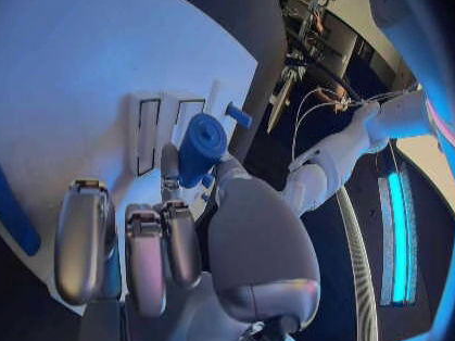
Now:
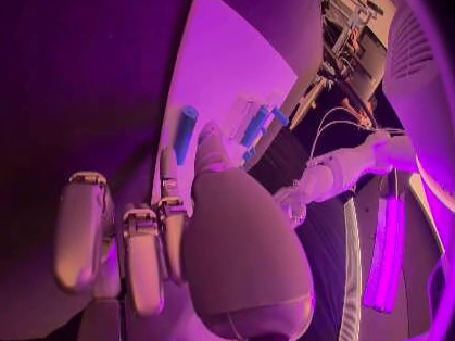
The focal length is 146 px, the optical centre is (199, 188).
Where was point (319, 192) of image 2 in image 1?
[312, 199]
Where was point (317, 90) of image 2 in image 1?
[288, 86]
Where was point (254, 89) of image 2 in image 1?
[166, 81]
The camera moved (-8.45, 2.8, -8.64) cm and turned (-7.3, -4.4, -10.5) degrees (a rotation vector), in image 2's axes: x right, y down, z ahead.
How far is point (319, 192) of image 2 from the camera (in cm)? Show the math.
Match in image 1: (312, 199)
Lens distortion: too large to triangulate
Depth ≈ 34.0 cm
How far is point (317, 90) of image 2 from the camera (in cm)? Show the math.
Match in image 1: (288, 86)
Lens distortion: too large to triangulate
Depth ≈ 114.0 cm
